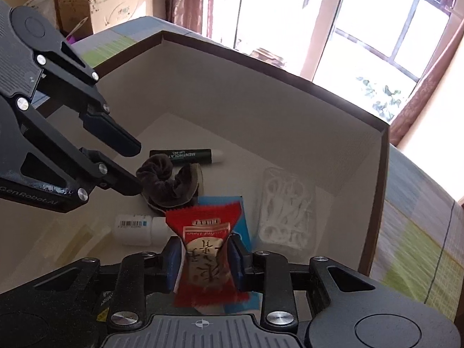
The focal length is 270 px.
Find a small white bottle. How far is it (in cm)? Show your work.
Position in the image: (135, 229)
Edge pixels: (143, 246), (144, 215)
Size in pixels = sqrt((144 - 143)^2 + (246 - 215)^2) = 31 px
Physical size: about 2.8 cm
Distance from the camera = focal length * physical size / size in pixels = 270 * 2.8 / 31 = 24.4 cm
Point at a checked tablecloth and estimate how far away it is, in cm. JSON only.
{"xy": [415, 234], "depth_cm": 25.1}
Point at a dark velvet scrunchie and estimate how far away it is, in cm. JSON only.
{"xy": [164, 181], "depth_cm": 24.5}
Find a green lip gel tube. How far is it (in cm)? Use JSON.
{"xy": [185, 155], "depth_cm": 28.4}
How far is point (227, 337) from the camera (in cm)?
5.2
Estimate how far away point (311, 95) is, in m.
0.21
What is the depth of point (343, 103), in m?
0.20
